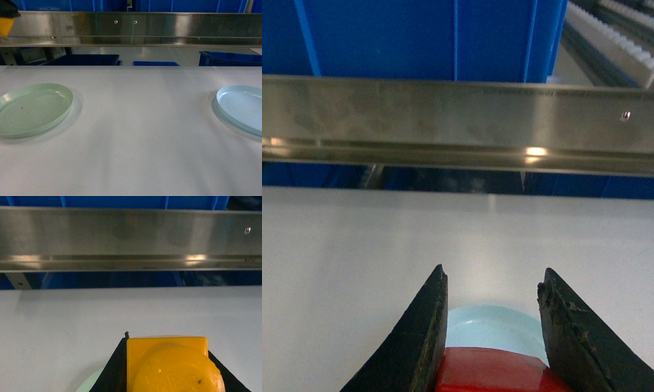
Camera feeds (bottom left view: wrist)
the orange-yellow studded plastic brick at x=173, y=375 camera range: 5.8cm
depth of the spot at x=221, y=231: 28.2cm
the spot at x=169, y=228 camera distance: 27.3cm
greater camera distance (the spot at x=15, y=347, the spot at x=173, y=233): the spot at x=15, y=347
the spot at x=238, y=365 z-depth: 30.1cm
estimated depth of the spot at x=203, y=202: 25.9cm
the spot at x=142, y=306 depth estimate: 38.0cm
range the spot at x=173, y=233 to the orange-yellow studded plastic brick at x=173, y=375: 25.1cm
